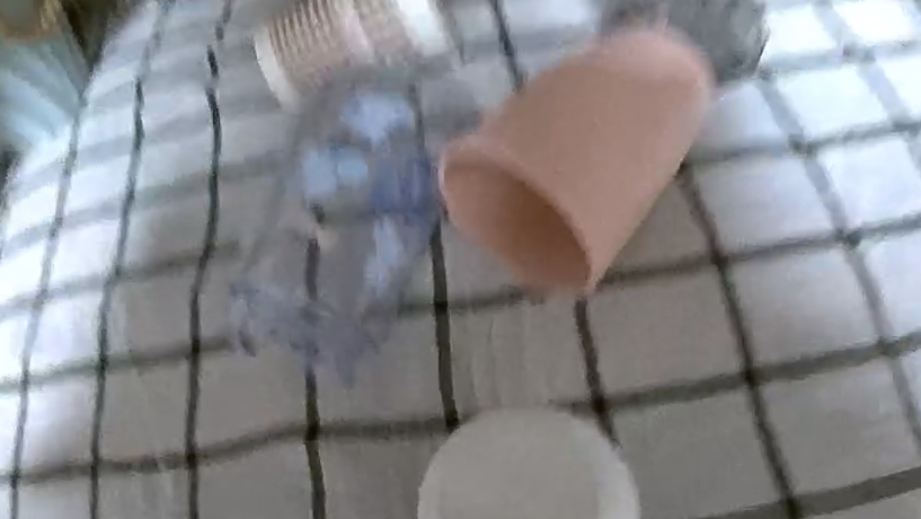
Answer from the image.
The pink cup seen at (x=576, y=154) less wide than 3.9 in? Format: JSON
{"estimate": true}
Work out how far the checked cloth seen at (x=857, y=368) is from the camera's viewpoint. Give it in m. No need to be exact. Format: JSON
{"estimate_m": 0.25}
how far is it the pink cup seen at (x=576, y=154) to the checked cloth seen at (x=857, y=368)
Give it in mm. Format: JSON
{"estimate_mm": 136}
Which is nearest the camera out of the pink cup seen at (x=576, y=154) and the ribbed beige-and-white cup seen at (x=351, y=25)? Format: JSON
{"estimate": "pink cup"}
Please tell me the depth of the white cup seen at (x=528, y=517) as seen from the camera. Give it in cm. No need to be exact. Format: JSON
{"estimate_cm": 18}
